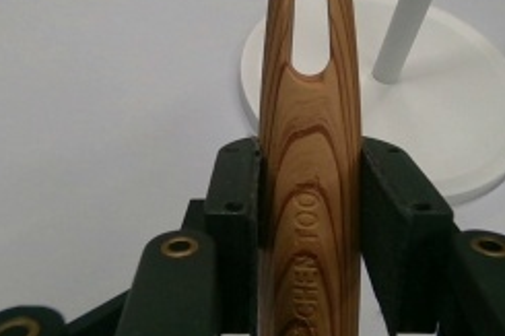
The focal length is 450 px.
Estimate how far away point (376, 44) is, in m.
0.35
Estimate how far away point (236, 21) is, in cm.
36.4
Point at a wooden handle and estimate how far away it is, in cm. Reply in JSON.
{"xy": [310, 172], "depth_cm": 9.4}
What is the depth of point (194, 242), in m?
0.07
